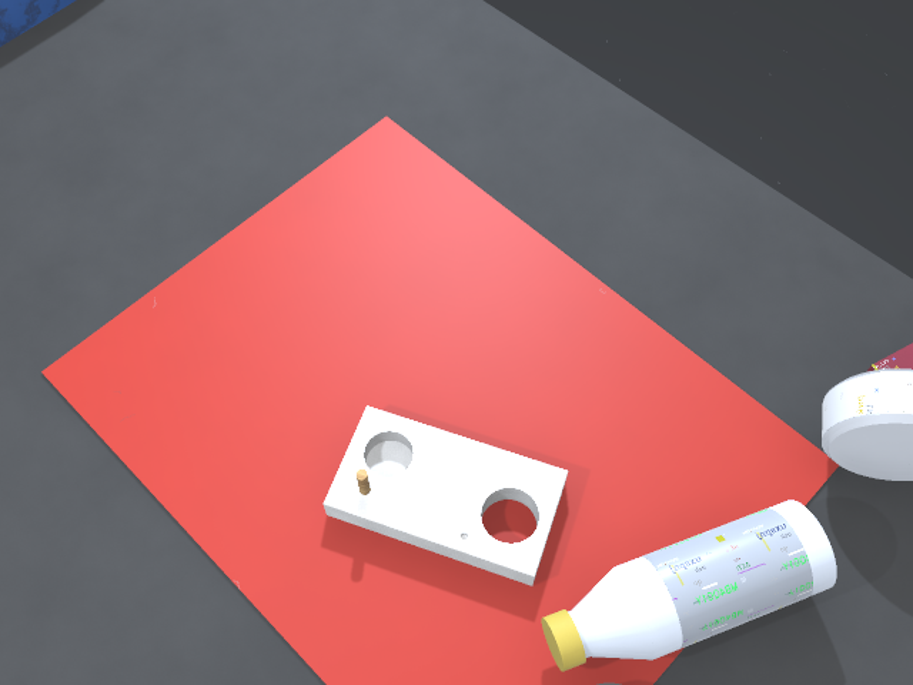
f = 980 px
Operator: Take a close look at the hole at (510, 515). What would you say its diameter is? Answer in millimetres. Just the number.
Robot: 34
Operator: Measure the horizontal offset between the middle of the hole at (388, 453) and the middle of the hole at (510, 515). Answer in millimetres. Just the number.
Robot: 83
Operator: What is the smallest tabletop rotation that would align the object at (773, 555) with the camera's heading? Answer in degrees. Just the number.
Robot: 69
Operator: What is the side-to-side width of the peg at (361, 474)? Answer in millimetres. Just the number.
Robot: 7
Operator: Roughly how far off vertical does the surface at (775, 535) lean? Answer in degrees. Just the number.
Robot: 77
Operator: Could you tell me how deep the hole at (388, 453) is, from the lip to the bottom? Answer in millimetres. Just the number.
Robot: 14
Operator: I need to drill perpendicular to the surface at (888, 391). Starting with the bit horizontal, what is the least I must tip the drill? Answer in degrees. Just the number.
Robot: 62
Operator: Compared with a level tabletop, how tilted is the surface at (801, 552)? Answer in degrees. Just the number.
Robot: 17
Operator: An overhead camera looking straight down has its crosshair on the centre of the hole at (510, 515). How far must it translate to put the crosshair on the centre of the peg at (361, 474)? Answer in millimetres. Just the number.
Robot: 88
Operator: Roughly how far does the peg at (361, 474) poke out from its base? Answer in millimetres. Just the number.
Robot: 24
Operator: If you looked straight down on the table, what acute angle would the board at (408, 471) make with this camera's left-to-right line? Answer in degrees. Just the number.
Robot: 20
